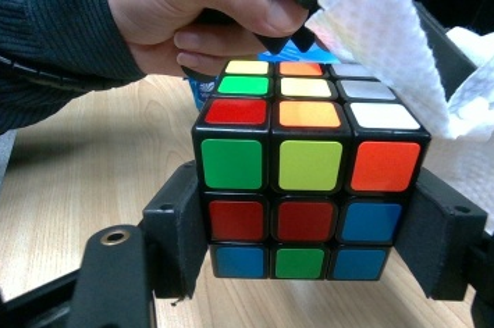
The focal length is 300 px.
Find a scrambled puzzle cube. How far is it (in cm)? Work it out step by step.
Pixel: (308, 182)
Edges: (197, 169), (417, 172)
Span in pixels = √((417 − 197)² + (172 − 169)²) = 220 px
Actual span ≈ 5.7 cm
Distance from the camera = focal length × actual span ÷ span in pixels = 300 × 5.7 ÷ 220 = 7.8 cm
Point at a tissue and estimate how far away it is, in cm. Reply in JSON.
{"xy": [462, 104], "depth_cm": 12.1}
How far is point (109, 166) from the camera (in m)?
0.24
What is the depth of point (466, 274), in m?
0.07
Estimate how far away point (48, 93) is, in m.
0.19
